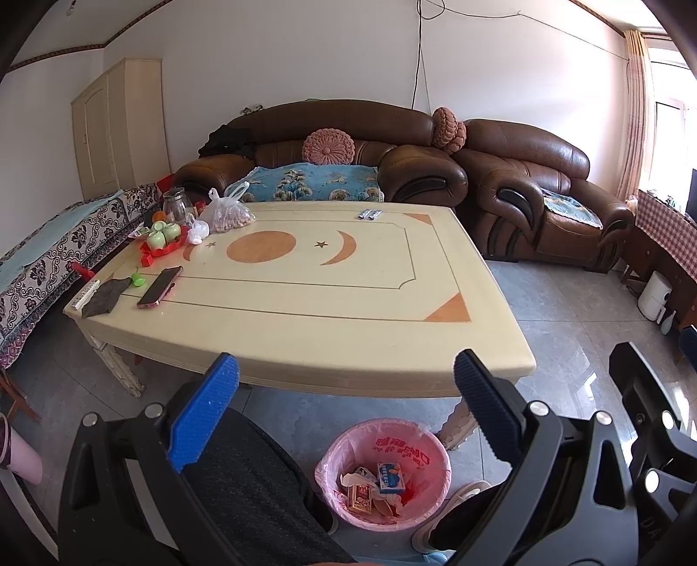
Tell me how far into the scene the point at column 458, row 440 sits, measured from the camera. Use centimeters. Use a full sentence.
The camera is separated from the point at column 458, row 440 by 60.4 centimeters.
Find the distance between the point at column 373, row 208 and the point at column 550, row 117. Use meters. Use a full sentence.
A straight line from the point at column 373, row 208 to the point at column 550, row 117 would be 2.154 meters long.
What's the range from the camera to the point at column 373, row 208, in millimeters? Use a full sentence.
The distance between the lens and the point at column 373, row 208 is 977 millimeters.
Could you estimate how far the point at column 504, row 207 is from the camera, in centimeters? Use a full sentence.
Relative to the camera, the point at column 504, row 207 sits at a depth of 131.5 centimeters.
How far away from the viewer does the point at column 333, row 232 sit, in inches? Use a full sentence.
The z-distance from the camera to the point at column 333, row 232 is 31.6 inches.
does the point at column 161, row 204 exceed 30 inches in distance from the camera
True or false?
True.
